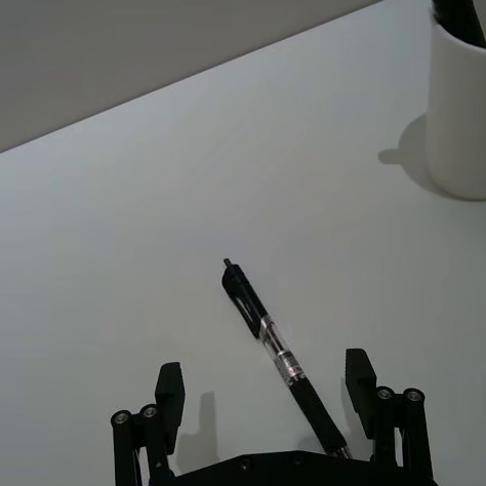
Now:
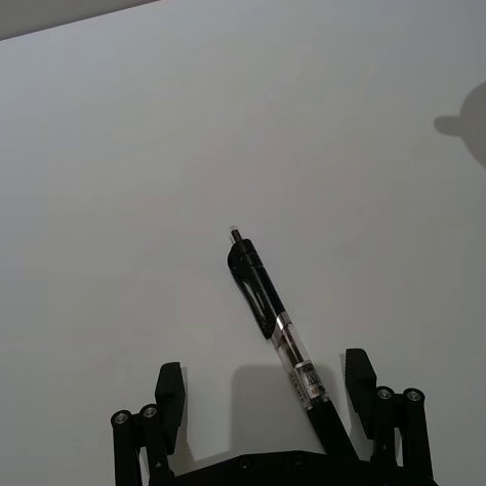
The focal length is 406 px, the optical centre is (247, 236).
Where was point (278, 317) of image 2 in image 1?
[262, 319]
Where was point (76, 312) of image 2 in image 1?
[110, 333]
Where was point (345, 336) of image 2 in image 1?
[316, 328]
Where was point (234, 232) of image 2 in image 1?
[225, 260]
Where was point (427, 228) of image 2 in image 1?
[375, 238]
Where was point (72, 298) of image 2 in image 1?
[107, 324]
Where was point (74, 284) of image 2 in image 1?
[107, 313]
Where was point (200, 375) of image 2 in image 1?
[207, 371]
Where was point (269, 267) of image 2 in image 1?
[254, 282]
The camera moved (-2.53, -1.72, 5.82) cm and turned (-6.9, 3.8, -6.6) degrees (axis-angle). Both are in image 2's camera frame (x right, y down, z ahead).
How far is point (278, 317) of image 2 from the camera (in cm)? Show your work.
In image 1: (262, 319)
Lens distortion: small
Without the rotation = (262, 319) rotated by (6.9, -3.8, 6.6) degrees = (228, 269)
Parallax in x = 228 - 278 = -50 px
Pixels from centre = 228 - 247 = -19 px
Depth = (focal length · move right - pixels from centre · move ahead) / parallax = (406 · (-2.53) - (-19) · 5.82) / (-50) = (-1027.18 - (-110.58)) / (-50) = -916.6 / (-50) = 18.3 cm
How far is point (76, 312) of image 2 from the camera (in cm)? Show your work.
In image 1: (110, 333)
Lens distortion: small
Without the rotation = (110, 333) rotated by (6.9, -3.8, 6.6) degrees = (75, 267)
Parallax in y = 267 - 312 = -45 px
Pixels from centre = 267 - 236 = 31 px
Depth = (focal length · move down - pixels from centre · move ahead) / parallax = (406 · (-1.72) - 31 · 5.82) / (-45) = (-698.32 - 180.42) / (-45) = -878.74 / (-45) = 19.5 cm
